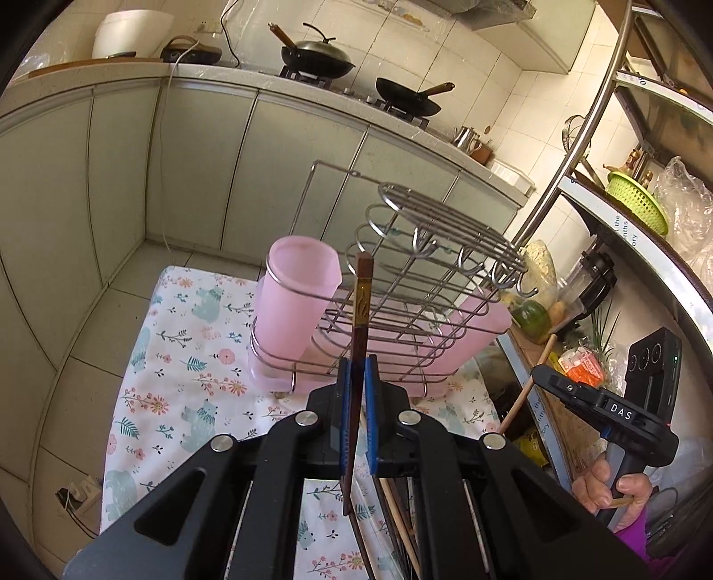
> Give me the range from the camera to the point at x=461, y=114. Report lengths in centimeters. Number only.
123.5
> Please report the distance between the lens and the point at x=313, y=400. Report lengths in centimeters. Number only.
9.5
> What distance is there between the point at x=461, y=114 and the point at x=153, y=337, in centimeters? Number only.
167.1
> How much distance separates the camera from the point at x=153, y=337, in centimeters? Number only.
25.2
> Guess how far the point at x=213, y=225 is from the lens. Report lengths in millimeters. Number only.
967
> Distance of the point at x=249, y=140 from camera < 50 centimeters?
no
